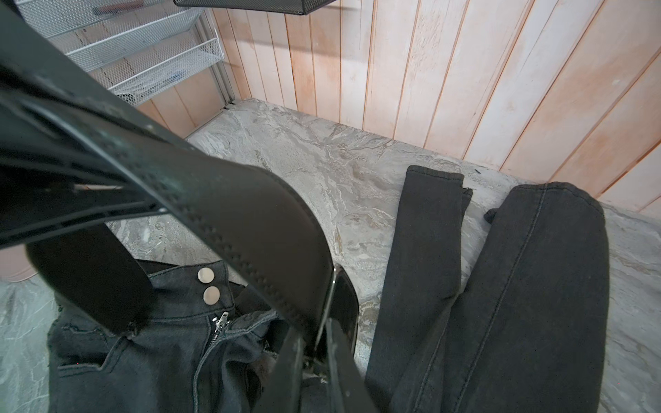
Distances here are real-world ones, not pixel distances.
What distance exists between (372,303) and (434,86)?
1.229ft

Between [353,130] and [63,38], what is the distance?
61.4 centimetres

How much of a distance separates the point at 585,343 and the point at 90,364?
47.2 cm

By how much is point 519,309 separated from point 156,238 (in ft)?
1.92

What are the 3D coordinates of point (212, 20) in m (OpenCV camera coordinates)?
(-0.281, -0.459, 0.619)

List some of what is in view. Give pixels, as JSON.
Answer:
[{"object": "black belt", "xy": [250, 221]}]

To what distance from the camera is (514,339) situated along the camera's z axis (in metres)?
0.26

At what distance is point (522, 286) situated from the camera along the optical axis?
0.951ft

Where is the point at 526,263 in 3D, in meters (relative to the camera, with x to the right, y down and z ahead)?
(0.277, 0.073, 0.304)

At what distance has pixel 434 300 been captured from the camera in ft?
1.00

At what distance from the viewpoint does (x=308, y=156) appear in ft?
1.78

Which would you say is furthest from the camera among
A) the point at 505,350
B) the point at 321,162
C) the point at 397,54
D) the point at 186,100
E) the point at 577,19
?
the point at 186,100

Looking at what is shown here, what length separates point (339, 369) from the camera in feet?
0.21

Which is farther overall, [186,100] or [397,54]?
[186,100]

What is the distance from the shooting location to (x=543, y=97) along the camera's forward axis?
1.131 feet

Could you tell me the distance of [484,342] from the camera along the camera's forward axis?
26.6cm

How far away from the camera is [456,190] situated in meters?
0.40

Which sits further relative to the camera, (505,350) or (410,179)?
(410,179)
